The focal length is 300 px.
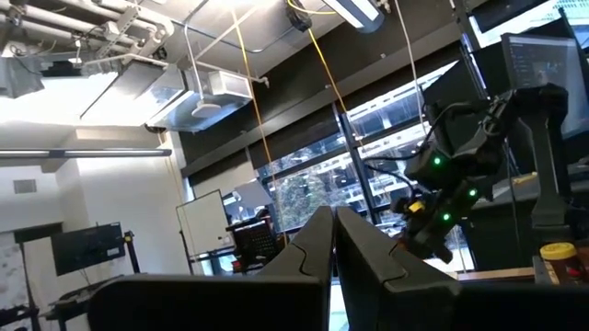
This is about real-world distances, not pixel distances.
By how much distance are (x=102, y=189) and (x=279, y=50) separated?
9.684 ft

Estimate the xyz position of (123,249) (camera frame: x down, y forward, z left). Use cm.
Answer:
(73.2, 266.9, 156.5)

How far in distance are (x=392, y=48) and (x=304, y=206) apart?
7.178 ft

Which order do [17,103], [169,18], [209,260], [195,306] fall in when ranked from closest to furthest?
[195,306] → [169,18] → [17,103] → [209,260]

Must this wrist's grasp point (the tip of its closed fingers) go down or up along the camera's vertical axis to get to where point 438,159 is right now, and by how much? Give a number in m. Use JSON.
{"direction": "up", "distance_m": 0.034}

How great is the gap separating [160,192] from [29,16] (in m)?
2.72

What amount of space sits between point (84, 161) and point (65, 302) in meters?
2.18

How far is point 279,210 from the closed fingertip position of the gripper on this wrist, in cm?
404.3

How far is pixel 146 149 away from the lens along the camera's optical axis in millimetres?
4435

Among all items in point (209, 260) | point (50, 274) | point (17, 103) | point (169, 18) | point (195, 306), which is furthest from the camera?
point (209, 260)

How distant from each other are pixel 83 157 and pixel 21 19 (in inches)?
78.72

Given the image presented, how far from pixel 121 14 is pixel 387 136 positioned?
2.91 meters

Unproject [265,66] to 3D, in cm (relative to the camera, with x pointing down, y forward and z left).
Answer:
(-136.0, 396.7, 42.2)

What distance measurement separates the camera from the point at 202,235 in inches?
178.80

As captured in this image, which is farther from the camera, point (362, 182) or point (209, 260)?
point (209, 260)

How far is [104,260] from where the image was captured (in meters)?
2.51

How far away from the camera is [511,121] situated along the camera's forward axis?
1.875 ft

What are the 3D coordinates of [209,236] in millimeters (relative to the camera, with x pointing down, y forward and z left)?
(1028, 4485, 1323)

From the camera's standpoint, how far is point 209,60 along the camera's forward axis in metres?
3.55

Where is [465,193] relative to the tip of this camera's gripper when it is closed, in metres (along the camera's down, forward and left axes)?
(0.023, 0.394, -0.276)

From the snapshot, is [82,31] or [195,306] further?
[82,31]

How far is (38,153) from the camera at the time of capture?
346.1 centimetres

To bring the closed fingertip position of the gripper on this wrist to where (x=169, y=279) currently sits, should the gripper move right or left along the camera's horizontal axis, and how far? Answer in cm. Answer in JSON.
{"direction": "left", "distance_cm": 2.5}

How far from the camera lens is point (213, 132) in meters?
4.57

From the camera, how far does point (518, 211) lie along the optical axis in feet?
3.04

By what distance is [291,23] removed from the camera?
3.28 m

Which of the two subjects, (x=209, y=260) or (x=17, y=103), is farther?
(x=209, y=260)
